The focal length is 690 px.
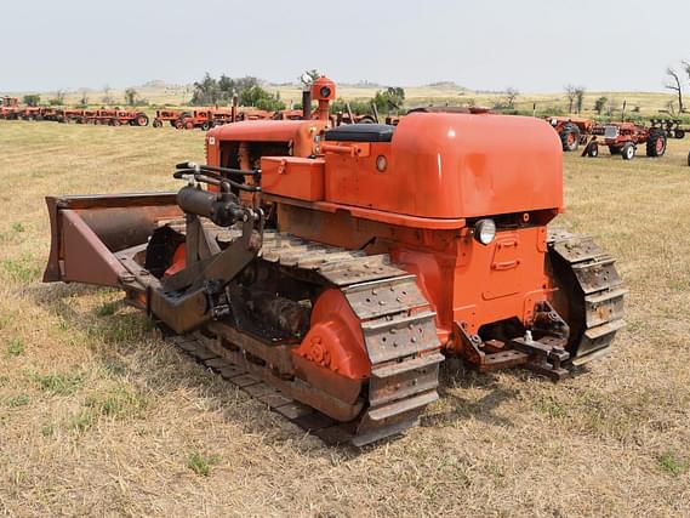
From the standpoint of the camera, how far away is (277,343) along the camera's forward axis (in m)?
4.86

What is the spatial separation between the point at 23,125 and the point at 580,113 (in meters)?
50.6

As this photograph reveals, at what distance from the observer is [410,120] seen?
455cm

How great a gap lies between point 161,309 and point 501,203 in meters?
2.94

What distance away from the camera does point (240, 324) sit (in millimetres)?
5201

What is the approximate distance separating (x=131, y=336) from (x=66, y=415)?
1.63 meters

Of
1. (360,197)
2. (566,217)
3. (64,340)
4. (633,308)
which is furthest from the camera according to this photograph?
(566,217)

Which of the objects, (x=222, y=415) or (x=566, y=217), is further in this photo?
(x=566, y=217)

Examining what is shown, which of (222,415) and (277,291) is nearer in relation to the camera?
(222,415)

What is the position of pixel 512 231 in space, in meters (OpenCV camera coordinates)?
(1.20, -0.20, 4.95)

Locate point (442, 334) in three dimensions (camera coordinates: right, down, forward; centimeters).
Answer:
(65, 51, 466)

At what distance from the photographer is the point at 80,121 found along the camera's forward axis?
169 ft

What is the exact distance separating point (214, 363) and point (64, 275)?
232 cm

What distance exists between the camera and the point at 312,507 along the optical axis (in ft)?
12.2

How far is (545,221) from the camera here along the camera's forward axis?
5121 mm

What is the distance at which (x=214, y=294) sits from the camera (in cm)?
523

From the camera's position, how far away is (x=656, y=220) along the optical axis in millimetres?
12623

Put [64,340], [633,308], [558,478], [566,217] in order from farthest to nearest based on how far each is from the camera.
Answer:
[566,217] > [633,308] > [64,340] > [558,478]

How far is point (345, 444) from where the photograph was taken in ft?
14.4

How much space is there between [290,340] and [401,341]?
1.19 meters

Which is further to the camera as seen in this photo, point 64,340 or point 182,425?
point 64,340

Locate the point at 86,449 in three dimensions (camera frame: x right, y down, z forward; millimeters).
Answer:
(-1585, 1168, 4234)

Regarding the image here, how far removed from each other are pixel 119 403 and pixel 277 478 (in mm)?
1452
